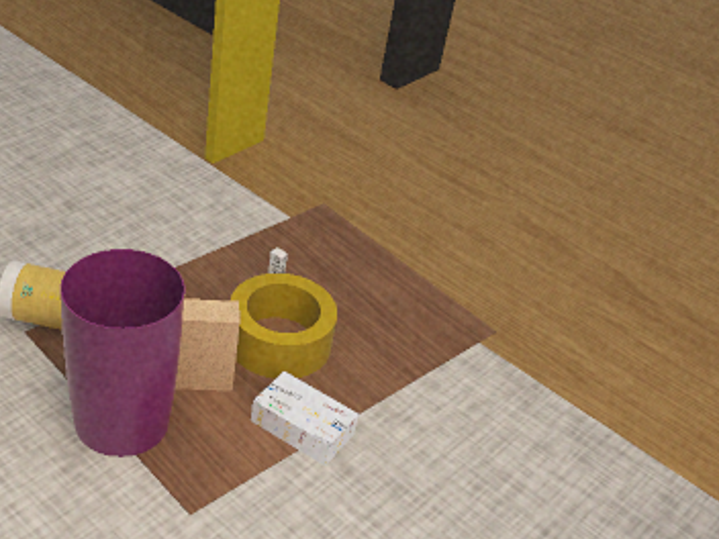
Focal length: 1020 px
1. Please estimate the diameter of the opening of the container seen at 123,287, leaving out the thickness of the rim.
About 10cm.
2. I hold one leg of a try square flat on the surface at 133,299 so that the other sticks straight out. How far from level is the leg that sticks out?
About 1°.
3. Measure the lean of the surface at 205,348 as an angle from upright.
About 0°.
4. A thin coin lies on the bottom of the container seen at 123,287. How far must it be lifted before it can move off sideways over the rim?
About 16cm.
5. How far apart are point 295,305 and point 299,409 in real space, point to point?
About 16cm.
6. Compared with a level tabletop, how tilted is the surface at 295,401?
About 0°.
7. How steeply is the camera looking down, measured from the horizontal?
About 38°.
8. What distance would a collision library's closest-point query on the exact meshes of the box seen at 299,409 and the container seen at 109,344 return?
About 8cm.
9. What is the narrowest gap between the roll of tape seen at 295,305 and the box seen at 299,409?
About 2cm.
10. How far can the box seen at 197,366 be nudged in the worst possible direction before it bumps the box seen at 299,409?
About 4cm.
